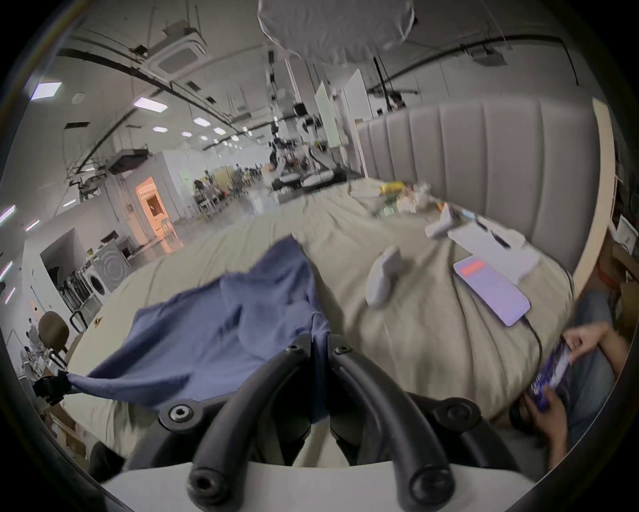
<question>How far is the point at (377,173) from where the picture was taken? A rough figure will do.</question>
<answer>Approximately 37 inches.</answer>
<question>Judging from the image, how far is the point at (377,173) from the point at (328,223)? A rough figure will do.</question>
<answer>Approximately 21 inches.</answer>
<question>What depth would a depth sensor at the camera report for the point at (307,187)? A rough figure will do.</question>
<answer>Approximately 109 inches.</answer>
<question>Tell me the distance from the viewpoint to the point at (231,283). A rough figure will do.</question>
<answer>Approximately 16 inches.</answer>
